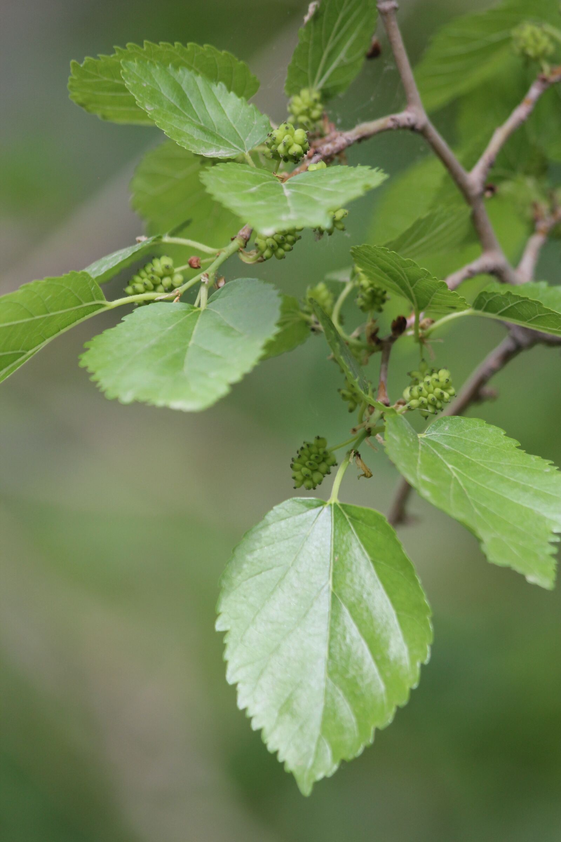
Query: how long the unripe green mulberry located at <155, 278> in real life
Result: 0.012 metres
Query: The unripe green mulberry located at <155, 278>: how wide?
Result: 0.007 metres
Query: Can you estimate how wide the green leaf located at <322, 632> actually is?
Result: 0.045 metres
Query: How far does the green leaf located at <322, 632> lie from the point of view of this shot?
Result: 0.220 metres
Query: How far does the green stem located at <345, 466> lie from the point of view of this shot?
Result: 0.236 metres
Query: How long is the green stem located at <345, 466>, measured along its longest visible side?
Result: 0.019 metres
